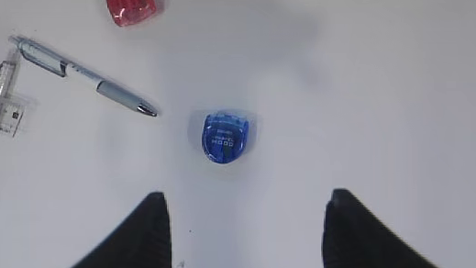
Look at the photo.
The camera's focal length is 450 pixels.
Prompt: What distance along the pointing axis separates the jaws from the blue pencil sharpener (centimeters)? Round it. Digits only.
Response: 23

Prompt: Is the blue pencil sharpener left or right of the robot hand?
Response: left

